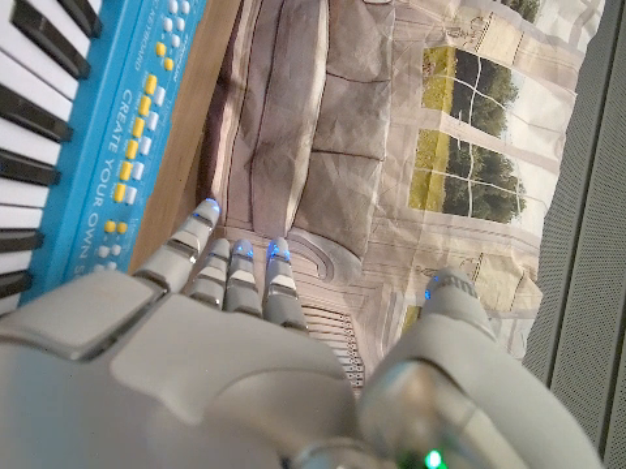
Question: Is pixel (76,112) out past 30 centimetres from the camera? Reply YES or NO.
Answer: NO

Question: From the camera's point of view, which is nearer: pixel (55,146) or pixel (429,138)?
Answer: Pixel (55,146)

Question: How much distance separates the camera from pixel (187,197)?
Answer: 51.3 centimetres

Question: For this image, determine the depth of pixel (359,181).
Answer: 61.4 centimetres

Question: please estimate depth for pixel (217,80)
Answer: 57.0 centimetres

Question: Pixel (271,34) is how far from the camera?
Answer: 61.5 centimetres

